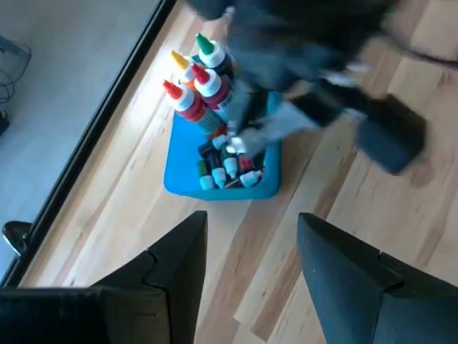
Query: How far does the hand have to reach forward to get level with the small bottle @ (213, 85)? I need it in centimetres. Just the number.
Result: 25.5
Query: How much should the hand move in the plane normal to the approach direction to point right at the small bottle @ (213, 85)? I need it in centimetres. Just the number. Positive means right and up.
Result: [-2.8, 3.1]
